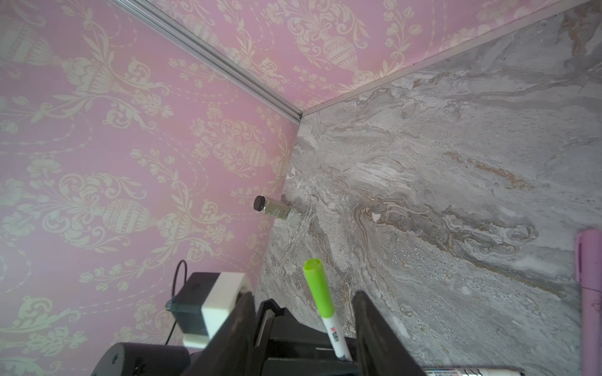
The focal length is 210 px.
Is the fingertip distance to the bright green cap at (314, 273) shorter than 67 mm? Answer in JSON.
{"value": true}
